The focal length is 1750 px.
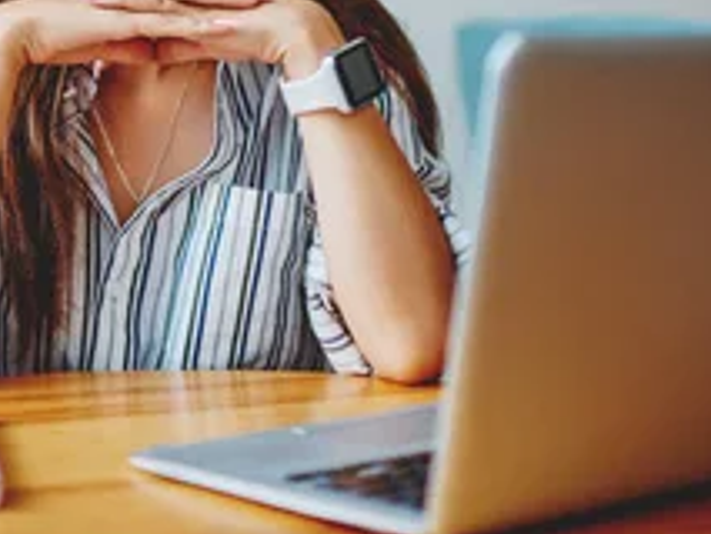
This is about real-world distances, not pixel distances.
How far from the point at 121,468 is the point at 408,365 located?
0.40m

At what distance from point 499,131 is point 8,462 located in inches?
16.9

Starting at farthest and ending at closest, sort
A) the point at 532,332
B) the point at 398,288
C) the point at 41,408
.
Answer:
the point at 398,288 → the point at 41,408 → the point at 532,332

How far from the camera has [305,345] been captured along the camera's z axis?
165 cm

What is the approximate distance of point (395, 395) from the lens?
1.25 m

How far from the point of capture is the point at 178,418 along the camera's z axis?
114cm

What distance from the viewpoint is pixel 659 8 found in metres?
2.95

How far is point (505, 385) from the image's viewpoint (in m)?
0.77

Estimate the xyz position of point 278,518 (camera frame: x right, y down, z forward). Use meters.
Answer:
(-0.04, 0.13, 0.91)

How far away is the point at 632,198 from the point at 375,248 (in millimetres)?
627

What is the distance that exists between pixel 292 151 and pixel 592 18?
1.18 m

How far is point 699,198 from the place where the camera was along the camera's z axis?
821 mm

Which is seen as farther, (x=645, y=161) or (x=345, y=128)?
(x=345, y=128)

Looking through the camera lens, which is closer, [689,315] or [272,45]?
[689,315]

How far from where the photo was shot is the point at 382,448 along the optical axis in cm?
101

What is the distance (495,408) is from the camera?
0.78m

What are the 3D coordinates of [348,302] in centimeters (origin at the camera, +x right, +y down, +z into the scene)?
(-1, 3, 141)

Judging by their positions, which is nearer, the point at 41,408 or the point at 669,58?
the point at 669,58

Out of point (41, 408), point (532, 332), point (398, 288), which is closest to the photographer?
point (532, 332)

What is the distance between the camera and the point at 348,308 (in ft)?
4.62

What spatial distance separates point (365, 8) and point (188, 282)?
407 mm

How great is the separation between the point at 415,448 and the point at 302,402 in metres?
0.21

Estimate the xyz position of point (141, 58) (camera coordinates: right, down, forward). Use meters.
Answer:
(-0.18, -0.18, 1.47)
